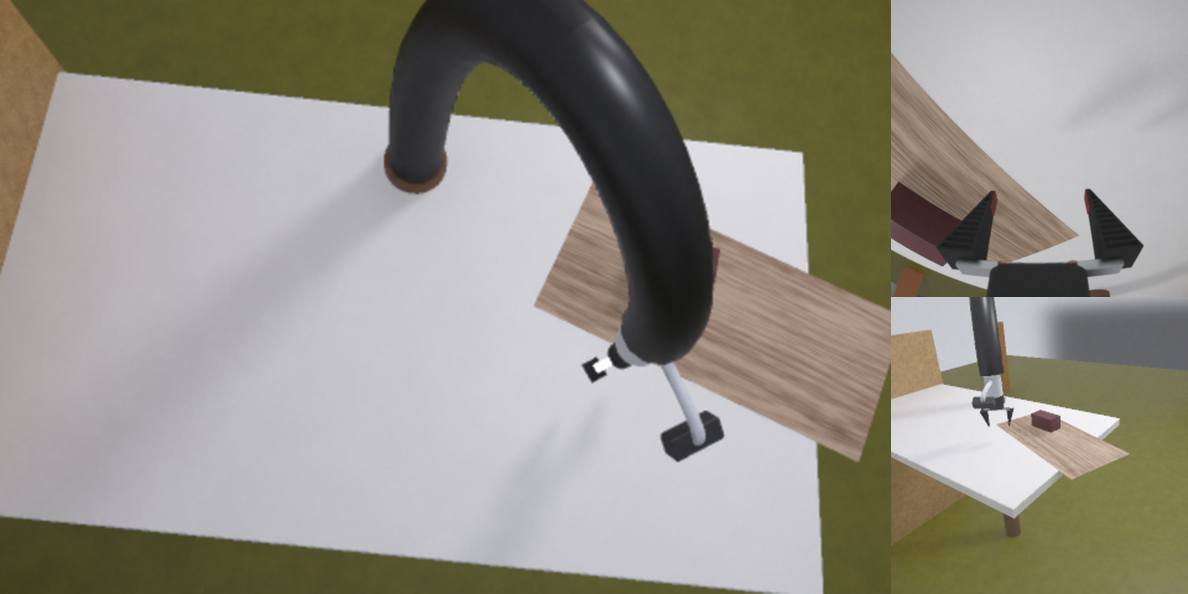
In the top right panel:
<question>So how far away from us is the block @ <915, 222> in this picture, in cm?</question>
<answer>Estimated at 19.7 centimeters.</answer>
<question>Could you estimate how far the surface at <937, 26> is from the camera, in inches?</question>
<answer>Somewhere near 5.2 inches.</answer>
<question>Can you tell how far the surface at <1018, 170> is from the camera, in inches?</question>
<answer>I'd say 7.8 inches.</answer>
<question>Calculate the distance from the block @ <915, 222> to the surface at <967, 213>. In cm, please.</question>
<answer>I'd say 6.5 centimeters.</answer>
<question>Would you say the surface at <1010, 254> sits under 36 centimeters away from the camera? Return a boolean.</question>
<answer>True</answer>
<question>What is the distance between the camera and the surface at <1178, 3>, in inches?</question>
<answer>Around 4.4 inches.</answer>
